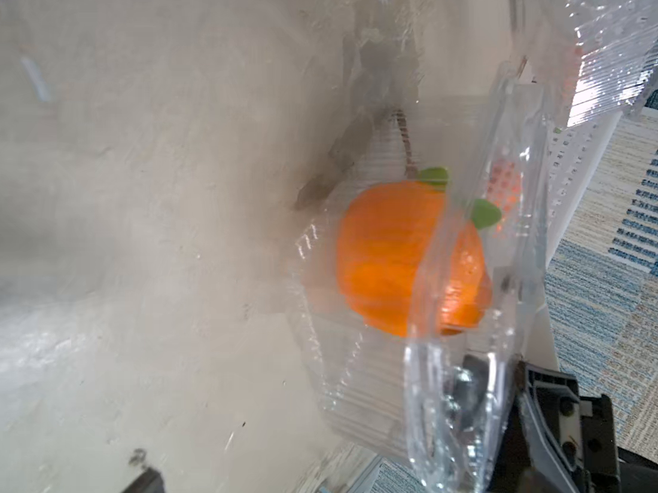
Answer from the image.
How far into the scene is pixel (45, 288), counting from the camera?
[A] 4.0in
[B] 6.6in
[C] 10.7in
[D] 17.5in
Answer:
A
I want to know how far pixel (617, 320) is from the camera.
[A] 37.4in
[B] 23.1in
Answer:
B
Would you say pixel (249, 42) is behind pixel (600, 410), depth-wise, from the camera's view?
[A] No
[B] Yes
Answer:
A
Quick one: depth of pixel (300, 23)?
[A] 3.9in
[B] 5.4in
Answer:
B
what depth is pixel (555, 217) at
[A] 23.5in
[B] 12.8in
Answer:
A
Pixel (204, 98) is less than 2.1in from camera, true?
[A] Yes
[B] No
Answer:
B
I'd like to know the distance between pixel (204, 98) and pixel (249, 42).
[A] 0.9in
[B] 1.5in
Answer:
A
